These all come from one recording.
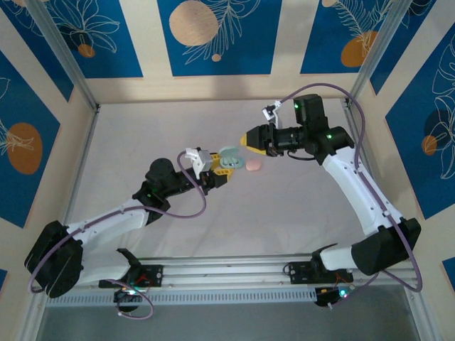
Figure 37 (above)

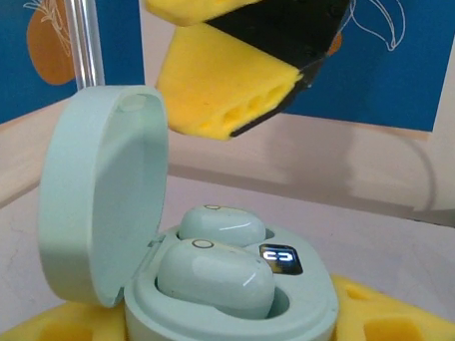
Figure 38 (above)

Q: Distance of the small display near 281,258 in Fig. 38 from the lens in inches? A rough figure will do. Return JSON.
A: {"estimate_in": 3}
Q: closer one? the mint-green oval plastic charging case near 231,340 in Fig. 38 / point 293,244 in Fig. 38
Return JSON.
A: {"estimate": "mint-green oval plastic charging case near 231,340 in Fig. 38"}
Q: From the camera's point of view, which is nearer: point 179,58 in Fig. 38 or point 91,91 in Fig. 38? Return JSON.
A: {"estimate": "point 91,91 in Fig. 38"}
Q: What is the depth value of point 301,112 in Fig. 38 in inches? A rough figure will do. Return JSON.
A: {"estimate_in": 27}
